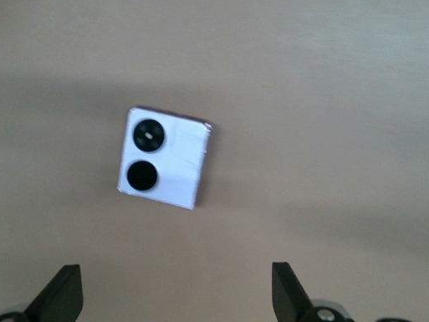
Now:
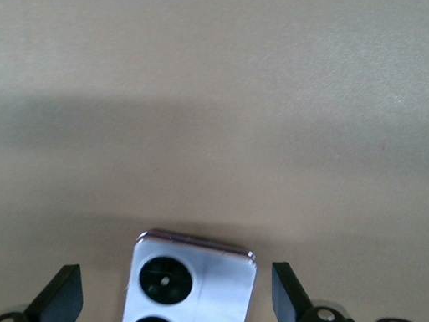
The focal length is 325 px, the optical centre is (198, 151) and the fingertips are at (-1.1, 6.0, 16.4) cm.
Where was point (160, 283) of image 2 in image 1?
[146, 137]
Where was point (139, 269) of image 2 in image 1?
[132, 127]
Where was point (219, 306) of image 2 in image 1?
[184, 155]
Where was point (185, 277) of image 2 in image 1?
[162, 134]
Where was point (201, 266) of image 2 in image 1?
[172, 127]
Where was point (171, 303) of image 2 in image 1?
[152, 151]
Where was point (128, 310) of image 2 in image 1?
[125, 154]
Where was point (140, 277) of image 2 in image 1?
[133, 132]
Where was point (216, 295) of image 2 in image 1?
[182, 147]
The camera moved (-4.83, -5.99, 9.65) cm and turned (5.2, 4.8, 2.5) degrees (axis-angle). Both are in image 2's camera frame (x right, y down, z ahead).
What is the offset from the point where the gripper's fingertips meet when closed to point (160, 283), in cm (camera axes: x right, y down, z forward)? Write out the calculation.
In image 1: (146, 137)
Lens distortion: small
Without the rotation = (146, 137) rotated by (-5.2, -4.8, -2.5) degrees = (118, 169)
Disparity in y = 169 - 283 = -114 px
Pixels from centre = 169 - 151 = 18 px
Depth = (focal length * move down - pixels from centre * move ahead) / disparity = (325 * (-5.99) - 18 * 9.65) / (-114) = (-1946.75 - 173.7) / (-114) = -2120.45 / (-114) = 18.6 cm
Right of the camera = (x - centre x) * depth / focal length = (160 - 198) * 18.6 / 325 = -2.2 cm
Down from the camera = (y - centre y) * depth / focal length = (283 - 151) * 18.6 / 325 = 7.6 cm
Offset = (right, down, depth) - fingertips = (-2.2, 7.6, 18.6) - (-1.1, 6.0, 16.4) = (-1.1, 1.6, 2.2) cm
Between the fingers? no
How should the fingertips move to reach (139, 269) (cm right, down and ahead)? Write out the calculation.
In image 1: (132, 127)
Lens distortion: small
Without the rotation = (132, 127) rotated by (-5.2, -4.8, -2.5) degrees = (103, 160)
Disparity in y = 160 - 269 = -109 px
Pixels from centre = 160 - 151 = 9 px
Depth = (focal length * move down - pixels from centre * move ahead) / disparity = (325 * (-5.99) - 9 * 9.65) / (-109) = (-1946.75 - 86.85) / (-109) = -2033.6 / (-109) = 18.7 cm
Right of the camera = (x - centre x) * depth / focal length = (139 - 198) * 18.7 / 325 = -3.4 cm
Down from the camera = (y - centre y) * depth / focal length = (269 - 151) * 18.7 / 325 = 6.8 cm
Offset = (right, down, depth) - fingertips = (-3.4, 6.8, 18.7) - (-1.1, 6.0, 16.4) = (-2.3, 0.8, 2.3) cm
Between the fingers? no
